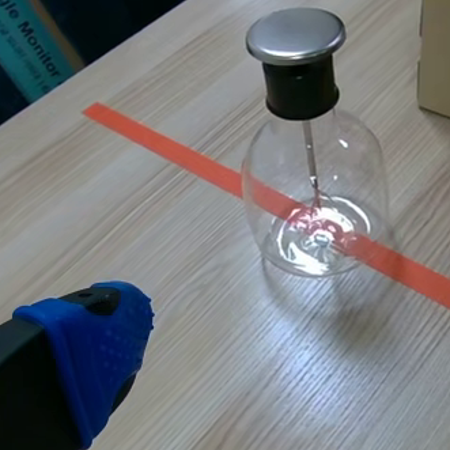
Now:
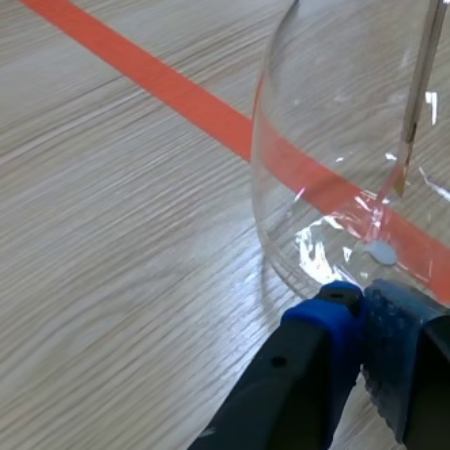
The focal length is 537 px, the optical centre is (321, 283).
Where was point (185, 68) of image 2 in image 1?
[205, 151]
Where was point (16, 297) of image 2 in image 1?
[147, 290]
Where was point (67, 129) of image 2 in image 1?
[149, 200]
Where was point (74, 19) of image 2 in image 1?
[135, 129]
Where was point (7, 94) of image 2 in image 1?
[111, 185]
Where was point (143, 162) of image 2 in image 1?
[193, 212]
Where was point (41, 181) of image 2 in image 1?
[143, 231]
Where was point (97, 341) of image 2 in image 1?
[190, 304]
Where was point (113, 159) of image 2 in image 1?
[177, 213]
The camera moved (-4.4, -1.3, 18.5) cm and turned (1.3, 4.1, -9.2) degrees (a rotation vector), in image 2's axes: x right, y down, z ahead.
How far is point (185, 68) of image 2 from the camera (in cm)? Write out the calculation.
In image 1: (205, 151)
Lens distortion: small
With the camera's turn undone = (205, 151) rotated by (-1.3, -4.1, 9.2) degrees = (187, 142)
Shift in y = 142 − 68 = 74 px
Pixels from centre = 142 − 283 = -141 px
Depth = (focal length × move down − pixels from centre × move ahead) / shift = (537 × (-1.3) − (-141) × 18.5) / 74 = (-698.1 − (-2608.5)) / 74 = 1910.4 / 74 = 25.8 cm
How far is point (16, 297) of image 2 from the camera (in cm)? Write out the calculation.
In image 1: (147, 290)
Lens distortion: small
With the camera's turn undone = (147, 290) rotated by (-1.3, -4.1, 9.2) degrees = (104, 271)
Shift in x = 104 − 16 = 88 px
Pixels from centre = 104 − 321 = -217 px
Depth = (focal length × move right − pixels from centre × move ahead) / shift = (537 × (-4.4) − (-217) × 18.5) / 88 = (-2362.8 − (-4014.5)) / 88 = 1651.7 / 88 = 18.8 cm
